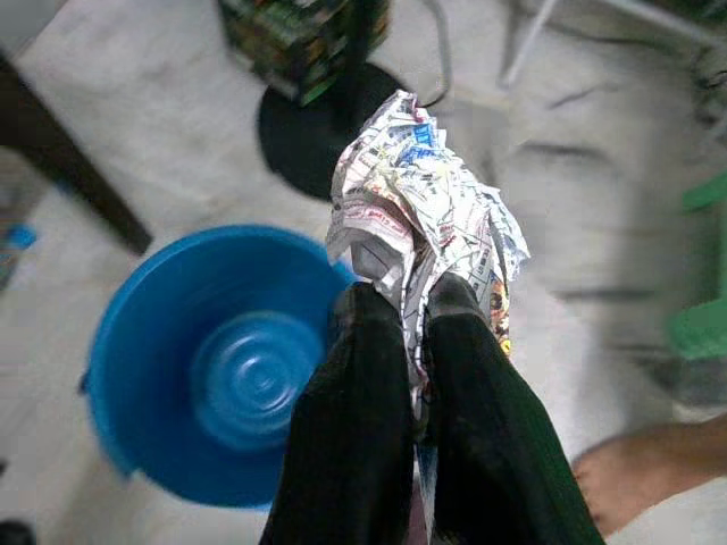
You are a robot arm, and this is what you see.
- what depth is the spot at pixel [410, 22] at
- Around 85.6 centimeters
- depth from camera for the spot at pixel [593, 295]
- Around 79.1 centimeters
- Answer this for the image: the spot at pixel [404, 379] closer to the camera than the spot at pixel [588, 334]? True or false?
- True
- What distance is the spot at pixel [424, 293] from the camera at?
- Around 8.4 centimeters
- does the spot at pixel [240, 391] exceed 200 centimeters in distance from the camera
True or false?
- False
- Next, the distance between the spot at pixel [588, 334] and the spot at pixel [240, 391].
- Around 56.7 centimeters
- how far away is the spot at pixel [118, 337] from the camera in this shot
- Around 41.5 centimeters
